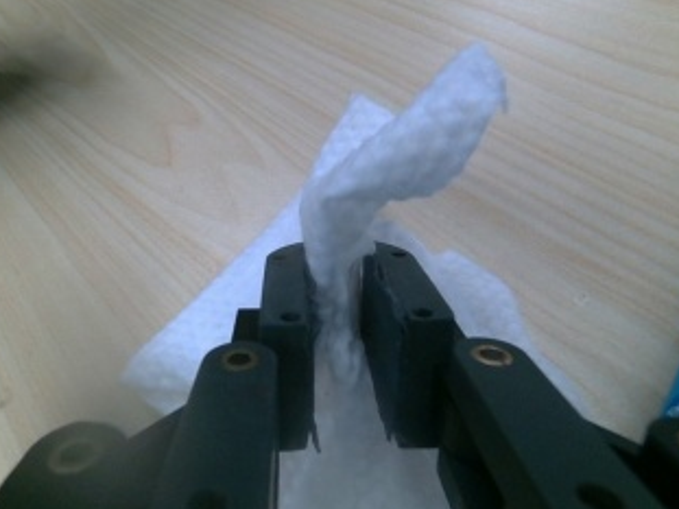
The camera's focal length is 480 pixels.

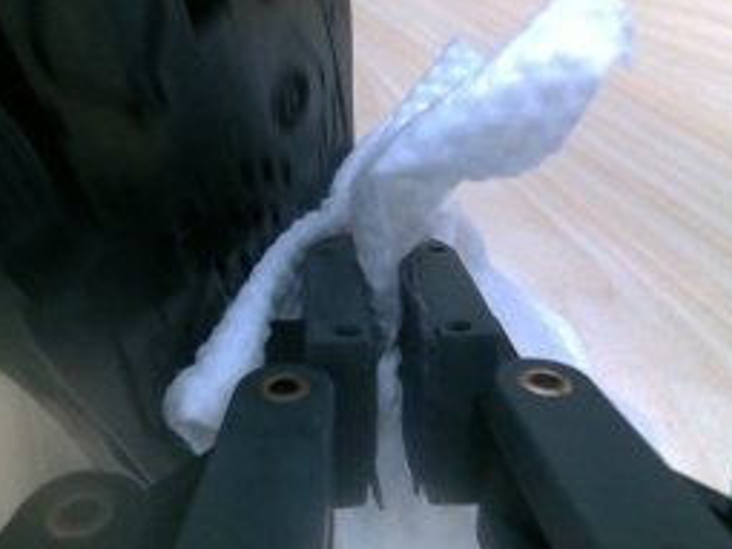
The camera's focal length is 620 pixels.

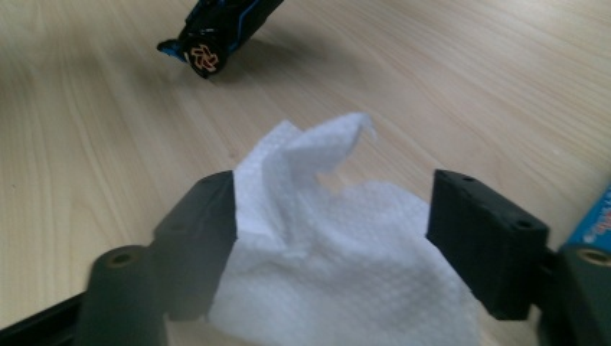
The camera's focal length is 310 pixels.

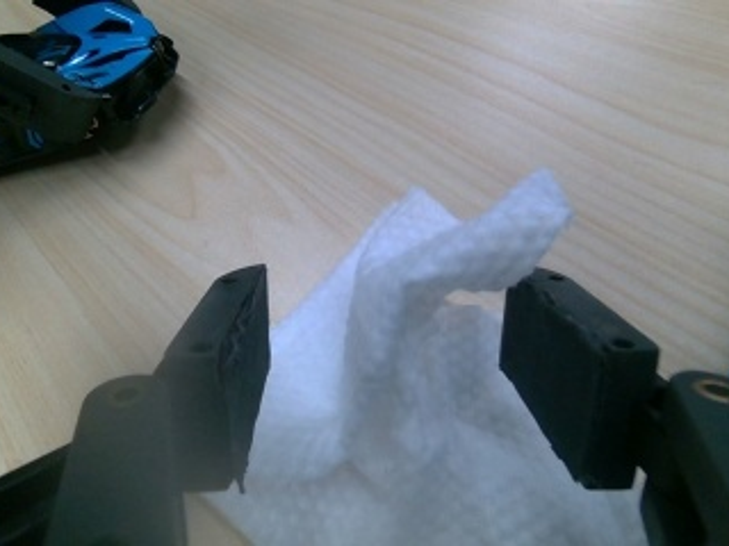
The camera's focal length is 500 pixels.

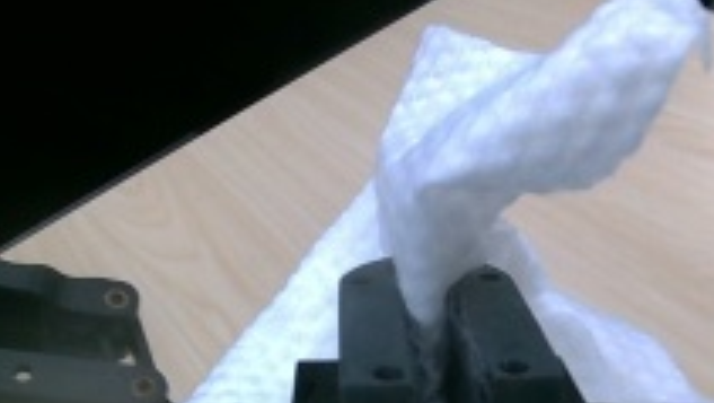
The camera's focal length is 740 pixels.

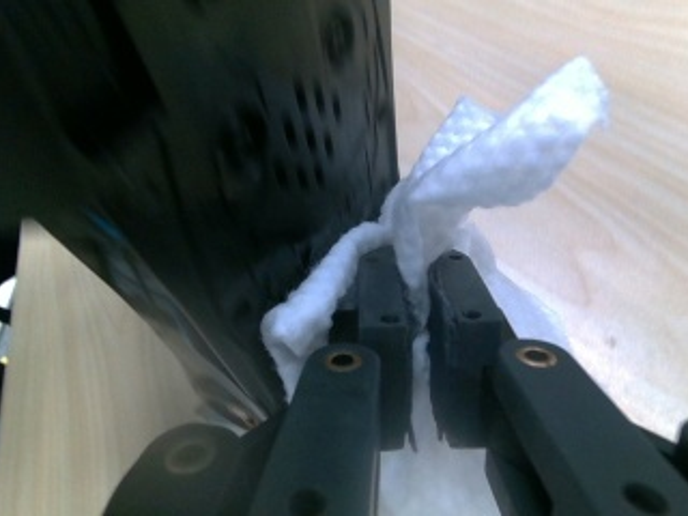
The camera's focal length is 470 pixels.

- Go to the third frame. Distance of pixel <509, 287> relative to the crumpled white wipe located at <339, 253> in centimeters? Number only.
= 6.4
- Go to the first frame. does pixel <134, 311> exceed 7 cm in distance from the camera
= yes
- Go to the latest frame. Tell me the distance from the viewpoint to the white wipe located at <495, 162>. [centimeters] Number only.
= 8.5
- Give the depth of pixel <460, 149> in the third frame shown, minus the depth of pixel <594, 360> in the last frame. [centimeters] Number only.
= 2.1
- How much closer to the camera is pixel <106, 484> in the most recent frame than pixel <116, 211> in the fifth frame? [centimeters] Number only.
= 27.9
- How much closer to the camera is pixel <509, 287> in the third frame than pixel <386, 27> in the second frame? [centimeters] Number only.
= 22.4
